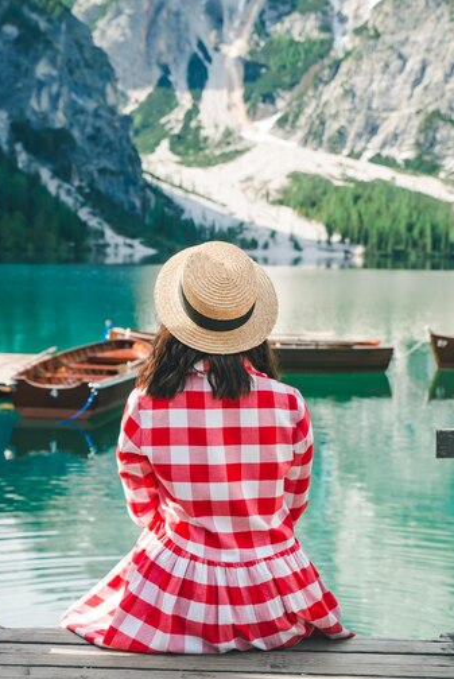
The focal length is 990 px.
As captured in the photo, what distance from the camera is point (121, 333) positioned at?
1438 inches

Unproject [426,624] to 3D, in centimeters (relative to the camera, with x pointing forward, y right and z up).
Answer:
(1206, 239, -341)

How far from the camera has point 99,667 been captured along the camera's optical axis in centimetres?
462

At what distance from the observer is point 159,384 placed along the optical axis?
4728mm

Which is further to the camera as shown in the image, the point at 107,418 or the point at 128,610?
the point at 107,418

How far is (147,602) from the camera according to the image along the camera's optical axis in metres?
4.77

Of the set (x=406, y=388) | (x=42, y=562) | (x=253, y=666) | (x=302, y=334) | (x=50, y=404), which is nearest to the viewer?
(x=253, y=666)

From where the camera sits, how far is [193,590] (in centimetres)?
468

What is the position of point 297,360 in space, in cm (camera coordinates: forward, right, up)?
(3527, 248, -74)

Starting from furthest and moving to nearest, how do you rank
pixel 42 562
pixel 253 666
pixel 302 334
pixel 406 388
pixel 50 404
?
1. pixel 302 334
2. pixel 406 388
3. pixel 50 404
4. pixel 42 562
5. pixel 253 666

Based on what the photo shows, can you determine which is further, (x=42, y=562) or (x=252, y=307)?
(x=42, y=562)

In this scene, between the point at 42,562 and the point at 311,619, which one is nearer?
the point at 311,619

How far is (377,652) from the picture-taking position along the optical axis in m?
4.99

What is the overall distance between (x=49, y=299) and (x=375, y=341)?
32329mm

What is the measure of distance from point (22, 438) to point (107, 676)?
1878cm

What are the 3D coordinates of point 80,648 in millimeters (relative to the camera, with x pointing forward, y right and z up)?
(4863, -715, -1504)

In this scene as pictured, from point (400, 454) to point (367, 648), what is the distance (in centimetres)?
1900

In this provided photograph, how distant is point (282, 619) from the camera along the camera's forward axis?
15.7ft

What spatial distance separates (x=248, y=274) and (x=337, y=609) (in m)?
1.81

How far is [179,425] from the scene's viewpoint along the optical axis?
472 centimetres

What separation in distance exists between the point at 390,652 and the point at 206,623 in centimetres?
99

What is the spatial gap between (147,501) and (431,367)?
3526 cm

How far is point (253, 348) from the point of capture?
15.9 ft
